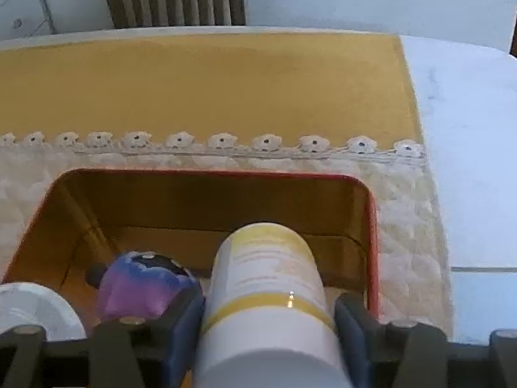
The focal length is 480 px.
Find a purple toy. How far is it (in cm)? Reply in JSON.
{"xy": [138, 283], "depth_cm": 21.5}
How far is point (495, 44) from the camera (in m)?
1.141
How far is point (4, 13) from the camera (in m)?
0.997
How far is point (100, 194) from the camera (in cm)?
27.4
